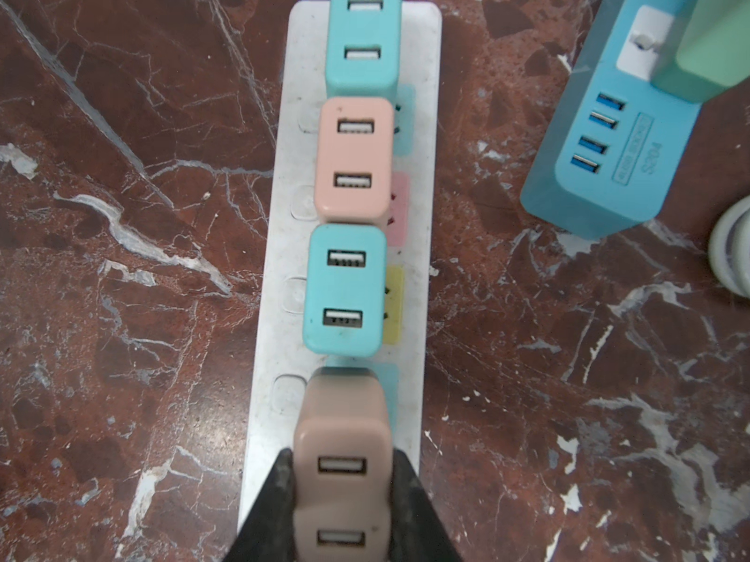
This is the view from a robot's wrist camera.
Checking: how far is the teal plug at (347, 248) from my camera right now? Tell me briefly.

Somewhere near 10.3cm.

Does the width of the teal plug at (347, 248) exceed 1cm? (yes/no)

Yes

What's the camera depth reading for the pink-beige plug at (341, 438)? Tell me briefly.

8.1cm.

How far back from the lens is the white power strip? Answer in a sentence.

The depth is 14.6cm.

